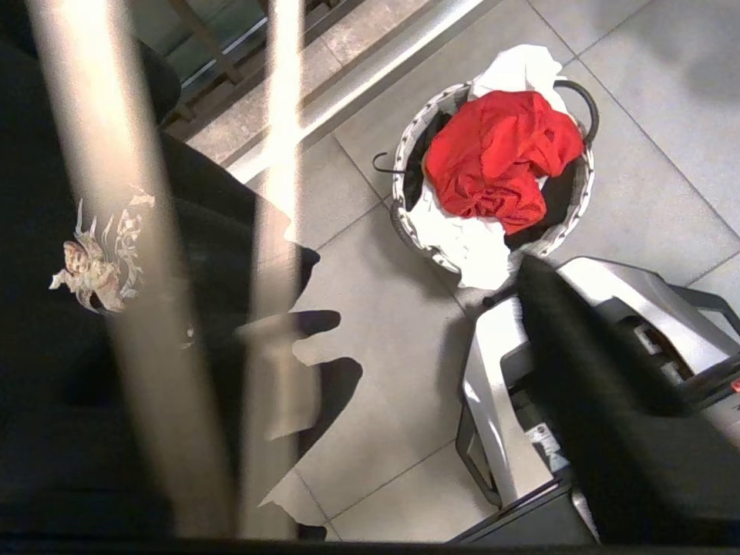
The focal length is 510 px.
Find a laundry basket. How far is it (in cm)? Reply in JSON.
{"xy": [451, 99], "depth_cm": 96.9}
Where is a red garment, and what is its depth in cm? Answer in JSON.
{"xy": [509, 141], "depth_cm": 84.4}
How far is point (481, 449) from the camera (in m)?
1.053
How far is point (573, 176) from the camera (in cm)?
93.2
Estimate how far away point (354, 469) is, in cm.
132.3
